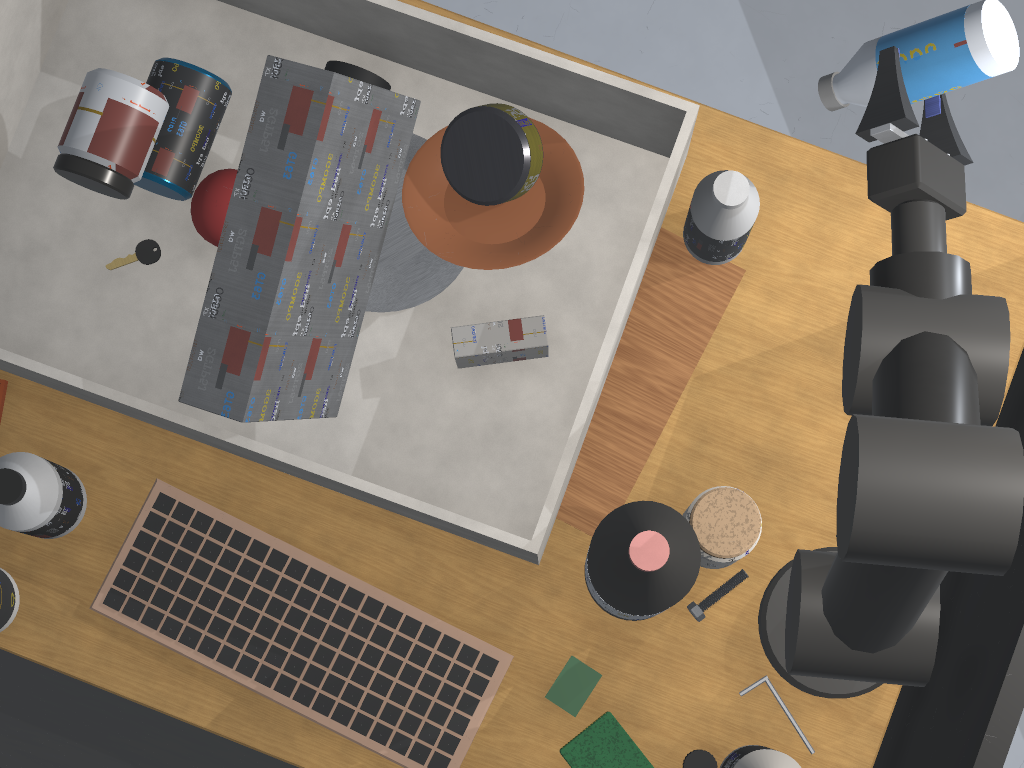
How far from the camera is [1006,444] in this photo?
4.568 feet

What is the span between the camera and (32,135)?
193.3 cm

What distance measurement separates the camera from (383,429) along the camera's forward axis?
188.9cm

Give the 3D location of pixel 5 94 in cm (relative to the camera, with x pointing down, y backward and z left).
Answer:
(-26.0, -187.5, 45.4)

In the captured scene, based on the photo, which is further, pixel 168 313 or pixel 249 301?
pixel 168 313

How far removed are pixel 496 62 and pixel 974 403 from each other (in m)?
0.555

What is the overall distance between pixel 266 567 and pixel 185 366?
199 mm

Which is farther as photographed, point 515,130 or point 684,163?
point 684,163

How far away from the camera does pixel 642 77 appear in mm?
2717

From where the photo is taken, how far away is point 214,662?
1.852 meters

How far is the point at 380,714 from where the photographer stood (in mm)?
1843

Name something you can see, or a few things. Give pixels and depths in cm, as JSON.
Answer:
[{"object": "keyboard", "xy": [301, 632], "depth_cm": 185.4}, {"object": "can", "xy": [184, 126], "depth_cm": 183.8}]

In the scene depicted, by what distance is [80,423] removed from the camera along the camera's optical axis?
1.898 m

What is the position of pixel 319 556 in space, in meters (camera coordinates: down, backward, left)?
(0.155, -1.877, 0.173)

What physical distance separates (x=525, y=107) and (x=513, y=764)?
597 mm

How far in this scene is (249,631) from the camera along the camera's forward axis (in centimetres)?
185.5

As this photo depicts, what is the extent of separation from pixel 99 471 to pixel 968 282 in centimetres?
79.7

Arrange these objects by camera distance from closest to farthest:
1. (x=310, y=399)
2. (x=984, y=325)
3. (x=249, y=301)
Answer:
1. (x=984, y=325)
2. (x=249, y=301)
3. (x=310, y=399)
